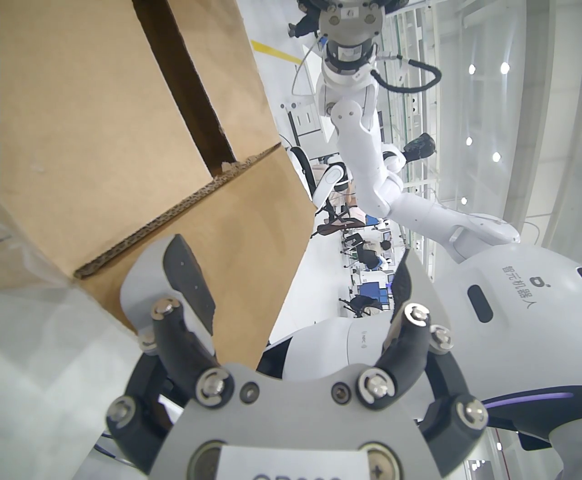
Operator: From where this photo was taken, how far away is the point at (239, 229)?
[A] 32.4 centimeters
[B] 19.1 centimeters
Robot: [B]
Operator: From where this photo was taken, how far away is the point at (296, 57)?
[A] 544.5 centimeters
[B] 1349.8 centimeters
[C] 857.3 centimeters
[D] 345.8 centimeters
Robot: [D]
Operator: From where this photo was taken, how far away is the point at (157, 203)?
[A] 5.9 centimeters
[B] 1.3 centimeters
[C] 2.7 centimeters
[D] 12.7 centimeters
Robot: [D]
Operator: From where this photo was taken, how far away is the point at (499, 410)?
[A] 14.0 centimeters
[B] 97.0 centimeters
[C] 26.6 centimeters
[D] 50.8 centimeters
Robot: [C]
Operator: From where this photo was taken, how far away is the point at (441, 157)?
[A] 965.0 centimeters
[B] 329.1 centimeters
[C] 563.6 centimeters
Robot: [C]
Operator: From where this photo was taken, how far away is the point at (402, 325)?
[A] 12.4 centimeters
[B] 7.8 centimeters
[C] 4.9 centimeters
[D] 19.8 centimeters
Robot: [B]
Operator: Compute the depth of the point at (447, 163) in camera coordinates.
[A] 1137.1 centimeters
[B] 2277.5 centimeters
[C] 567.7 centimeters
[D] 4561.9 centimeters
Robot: [C]
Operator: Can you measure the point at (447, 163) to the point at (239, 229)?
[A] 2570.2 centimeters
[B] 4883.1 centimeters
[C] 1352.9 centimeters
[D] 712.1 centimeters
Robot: [D]
